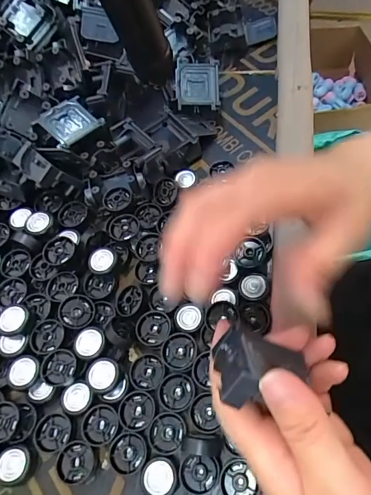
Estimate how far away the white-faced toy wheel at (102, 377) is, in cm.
25.8
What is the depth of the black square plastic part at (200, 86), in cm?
36.1
